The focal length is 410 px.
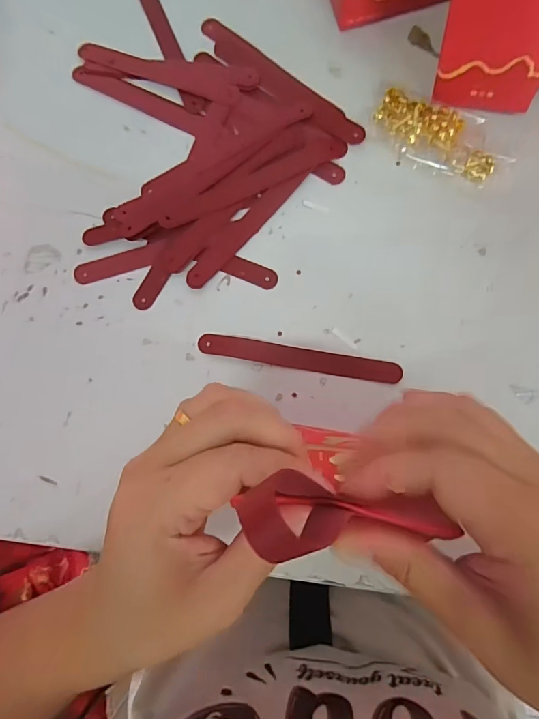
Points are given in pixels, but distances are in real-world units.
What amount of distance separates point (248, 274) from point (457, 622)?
216 mm

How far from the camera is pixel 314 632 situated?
0.312 metres

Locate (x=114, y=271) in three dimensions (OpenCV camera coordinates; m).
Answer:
(-0.108, -0.062, 0.289)

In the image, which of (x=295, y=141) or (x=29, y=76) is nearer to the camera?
(x=295, y=141)

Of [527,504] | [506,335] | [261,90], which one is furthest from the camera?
[261,90]

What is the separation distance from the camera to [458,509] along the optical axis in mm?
133

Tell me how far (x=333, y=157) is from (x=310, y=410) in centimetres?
17.2

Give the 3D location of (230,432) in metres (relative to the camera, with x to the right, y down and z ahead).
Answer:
(-0.015, 0.028, 0.158)

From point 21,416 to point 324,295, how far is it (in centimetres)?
21.7

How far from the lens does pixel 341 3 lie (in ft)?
0.914

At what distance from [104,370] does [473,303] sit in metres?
0.247

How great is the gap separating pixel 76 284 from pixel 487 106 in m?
0.299

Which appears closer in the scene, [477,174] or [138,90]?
[477,174]

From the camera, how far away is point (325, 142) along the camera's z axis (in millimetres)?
283

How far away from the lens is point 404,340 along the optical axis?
266mm

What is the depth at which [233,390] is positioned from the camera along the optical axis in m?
0.176

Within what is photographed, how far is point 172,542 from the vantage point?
5.64 inches

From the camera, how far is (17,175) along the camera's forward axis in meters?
0.306

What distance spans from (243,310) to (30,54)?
260 millimetres

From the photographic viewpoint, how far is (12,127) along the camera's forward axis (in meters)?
0.312

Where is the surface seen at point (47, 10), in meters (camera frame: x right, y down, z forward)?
(-0.169, -0.266, 0.315)

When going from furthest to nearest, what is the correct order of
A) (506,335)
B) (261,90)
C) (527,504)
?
(261,90) → (506,335) → (527,504)

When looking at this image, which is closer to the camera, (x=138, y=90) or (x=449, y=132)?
(x=449, y=132)
